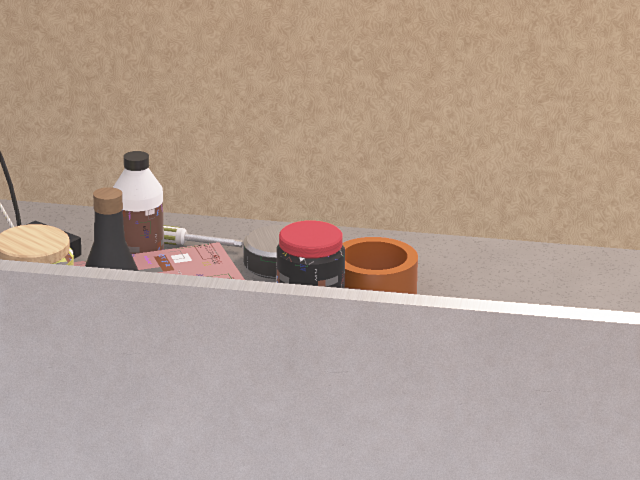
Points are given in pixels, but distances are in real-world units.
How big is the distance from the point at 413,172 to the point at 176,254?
20.05 inches

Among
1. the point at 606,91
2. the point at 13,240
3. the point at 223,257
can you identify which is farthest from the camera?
the point at 606,91

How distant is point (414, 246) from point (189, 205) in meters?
0.484

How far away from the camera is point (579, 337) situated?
1742mm

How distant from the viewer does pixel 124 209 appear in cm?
242.9

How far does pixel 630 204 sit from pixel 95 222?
947 mm

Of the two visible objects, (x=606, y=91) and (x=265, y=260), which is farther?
(x=606, y=91)

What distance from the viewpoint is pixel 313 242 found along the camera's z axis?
230.1cm

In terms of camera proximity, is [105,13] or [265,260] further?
[105,13]

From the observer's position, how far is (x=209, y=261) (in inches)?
95.64

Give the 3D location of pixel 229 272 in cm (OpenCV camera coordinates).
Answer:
(-10.5, 3.8, 240.4)

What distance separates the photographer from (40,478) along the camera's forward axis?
1.892 m

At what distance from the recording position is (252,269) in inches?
97.04

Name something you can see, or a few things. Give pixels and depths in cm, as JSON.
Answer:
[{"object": "bottle", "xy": [141, 204], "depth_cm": 242.4}]

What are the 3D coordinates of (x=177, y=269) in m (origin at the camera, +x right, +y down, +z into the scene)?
(-0.166, 0.034, 2.409)

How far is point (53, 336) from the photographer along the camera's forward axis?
5.987 ft

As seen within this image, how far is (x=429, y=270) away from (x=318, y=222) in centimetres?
20.0

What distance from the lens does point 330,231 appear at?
2328 millimetres
